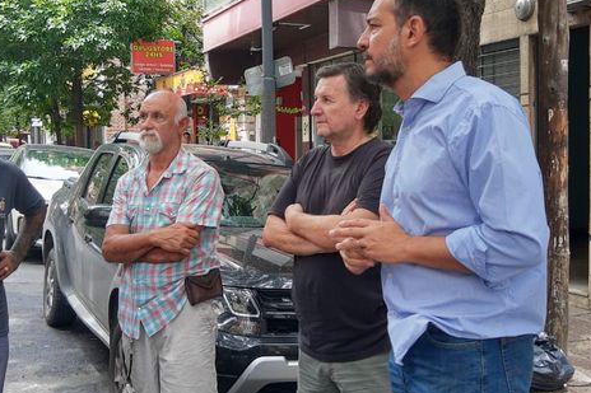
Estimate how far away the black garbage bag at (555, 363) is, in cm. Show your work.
Edges: (546, 333), (546, 392)
True span ~ 38.5 cm
Span in the image = 392 - 333 = 59 px
Focal length ~ 770 px
Depth = focal length * true span / span in the image = 770 * 38.5 / 59 = 502.5 cm
